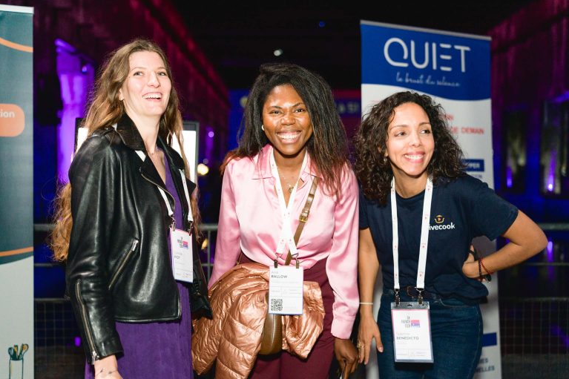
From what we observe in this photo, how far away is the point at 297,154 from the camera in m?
2.33

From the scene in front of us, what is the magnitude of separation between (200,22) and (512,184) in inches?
341

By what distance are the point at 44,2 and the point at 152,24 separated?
2738 mm

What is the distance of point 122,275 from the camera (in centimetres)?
168

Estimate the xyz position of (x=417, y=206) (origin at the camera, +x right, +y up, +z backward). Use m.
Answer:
(0.56, -0.07, -2.26)

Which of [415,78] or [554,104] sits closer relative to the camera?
[415,78]

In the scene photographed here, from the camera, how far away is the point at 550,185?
12184 mm

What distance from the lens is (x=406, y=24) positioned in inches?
431

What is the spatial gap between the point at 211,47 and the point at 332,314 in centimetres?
1277

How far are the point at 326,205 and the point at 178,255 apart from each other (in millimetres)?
674

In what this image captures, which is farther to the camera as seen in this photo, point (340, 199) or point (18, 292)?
point (18, 292)

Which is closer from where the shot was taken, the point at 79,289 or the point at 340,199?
the point at 79,289

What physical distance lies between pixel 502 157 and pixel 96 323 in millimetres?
13494

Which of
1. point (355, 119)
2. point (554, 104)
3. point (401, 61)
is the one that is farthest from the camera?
point (355, 119)

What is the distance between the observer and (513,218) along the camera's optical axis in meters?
2.14

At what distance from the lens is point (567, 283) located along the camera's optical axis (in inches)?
297

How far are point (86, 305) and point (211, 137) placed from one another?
17.4 meters

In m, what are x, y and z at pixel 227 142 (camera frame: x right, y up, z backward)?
(-2.29, 1.90, -21.53)

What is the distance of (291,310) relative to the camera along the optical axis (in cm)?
213

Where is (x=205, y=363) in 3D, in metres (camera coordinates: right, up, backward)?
(-0.33, -0.72, -2.21)

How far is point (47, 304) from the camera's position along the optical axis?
232 inches

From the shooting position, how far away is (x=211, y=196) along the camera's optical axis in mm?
14507

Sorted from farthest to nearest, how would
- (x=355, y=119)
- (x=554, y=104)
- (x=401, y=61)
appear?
(x=355, y=119)
(x=554, y=104)
(x=401, y=61)
